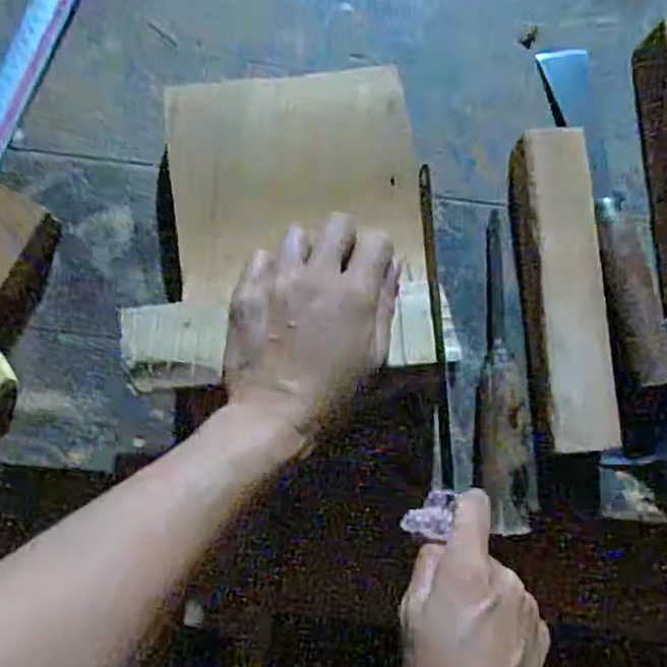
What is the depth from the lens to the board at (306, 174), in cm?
44.2
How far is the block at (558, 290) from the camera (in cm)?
46.8
